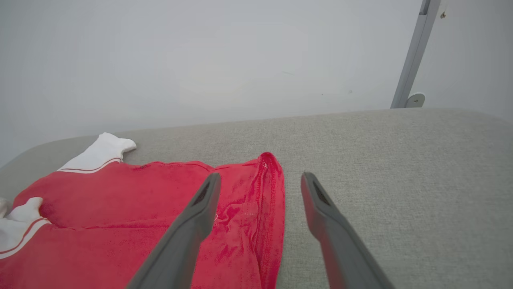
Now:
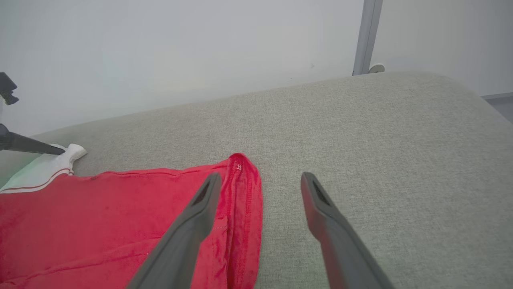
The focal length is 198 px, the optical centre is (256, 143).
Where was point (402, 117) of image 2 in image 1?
[457, 166]
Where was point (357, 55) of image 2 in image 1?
[398, 84]
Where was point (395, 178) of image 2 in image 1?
[452, 238]
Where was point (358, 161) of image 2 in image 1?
[410, 214]
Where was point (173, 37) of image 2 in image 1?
[214, 56]
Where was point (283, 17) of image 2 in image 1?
[325, 43]
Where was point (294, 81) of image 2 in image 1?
[329, 105]
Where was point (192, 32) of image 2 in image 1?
[232, 53]
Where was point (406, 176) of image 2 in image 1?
[464, 238]
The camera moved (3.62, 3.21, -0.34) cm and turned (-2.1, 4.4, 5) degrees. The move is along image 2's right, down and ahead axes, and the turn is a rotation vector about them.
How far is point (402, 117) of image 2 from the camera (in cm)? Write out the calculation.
Same point in image 1: (457, 166)
Lens distortion: too large to triangulate
Depth by eye ~ 25.6 cm
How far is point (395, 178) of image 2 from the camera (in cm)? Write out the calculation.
Same point in image 1: (452, 238)
Lens distortion: too large to triangulate
Depth by eye ~ 19.8 cm
